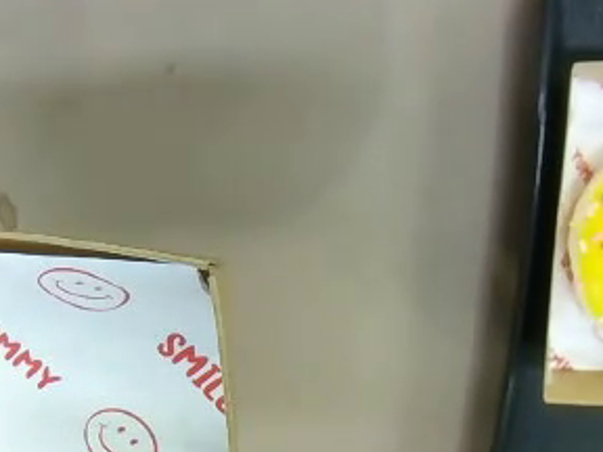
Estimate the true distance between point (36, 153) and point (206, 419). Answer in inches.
It's about 8.2 in.
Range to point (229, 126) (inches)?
Close to 12.5 in.
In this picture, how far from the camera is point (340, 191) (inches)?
Estimated at 12.8 in.
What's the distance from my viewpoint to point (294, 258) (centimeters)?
About 33.1 cm.
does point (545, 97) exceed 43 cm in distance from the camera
No
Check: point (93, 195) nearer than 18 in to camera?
Yes
